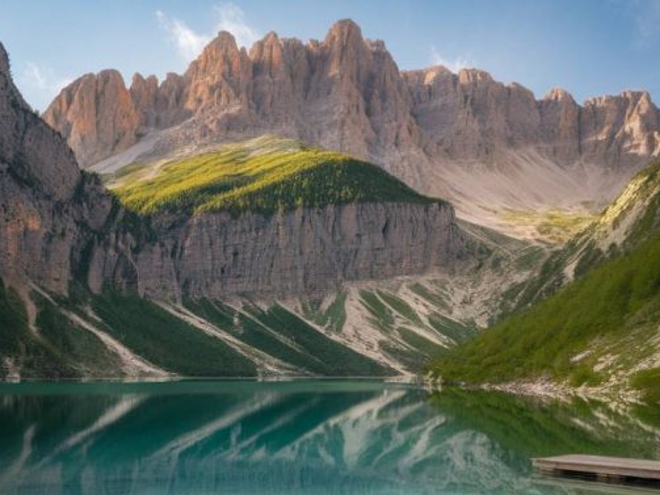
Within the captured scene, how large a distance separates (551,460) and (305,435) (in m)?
32.3

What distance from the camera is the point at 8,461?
52.6 metres

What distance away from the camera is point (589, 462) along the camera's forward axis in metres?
50.2

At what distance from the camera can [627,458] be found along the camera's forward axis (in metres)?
52.7

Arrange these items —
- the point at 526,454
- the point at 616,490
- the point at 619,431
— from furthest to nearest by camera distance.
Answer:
the point at 619,431, the point at 526,454, the point at 616,490

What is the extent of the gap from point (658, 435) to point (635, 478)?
970 inches

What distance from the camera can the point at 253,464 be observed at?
55.5 meters

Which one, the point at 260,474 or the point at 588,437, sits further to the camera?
the point at 588,437

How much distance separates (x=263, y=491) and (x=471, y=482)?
12.9 metres

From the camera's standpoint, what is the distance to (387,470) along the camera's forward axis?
5351 cm

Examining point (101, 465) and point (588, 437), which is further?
point (588, 437)

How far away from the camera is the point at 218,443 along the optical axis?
6916cm

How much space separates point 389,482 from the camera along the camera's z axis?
48.2 metres

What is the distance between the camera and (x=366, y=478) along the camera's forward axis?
49.8 metres

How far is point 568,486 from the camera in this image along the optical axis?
46.4 metres

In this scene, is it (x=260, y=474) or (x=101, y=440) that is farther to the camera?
(x=101, y=440)

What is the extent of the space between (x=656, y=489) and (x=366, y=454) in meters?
23.4

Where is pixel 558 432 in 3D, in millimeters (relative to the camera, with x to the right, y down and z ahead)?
(21513, 17459, 73677)

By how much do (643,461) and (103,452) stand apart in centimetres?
3849

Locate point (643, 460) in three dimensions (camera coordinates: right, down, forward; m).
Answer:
(20.95, 14.22, 52.06)

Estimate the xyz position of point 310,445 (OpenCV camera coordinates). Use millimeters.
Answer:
(-1717, 17418, 68997)

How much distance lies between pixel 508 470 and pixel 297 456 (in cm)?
1702

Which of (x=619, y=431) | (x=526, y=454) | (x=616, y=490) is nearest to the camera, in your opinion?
(x=616, y=490)
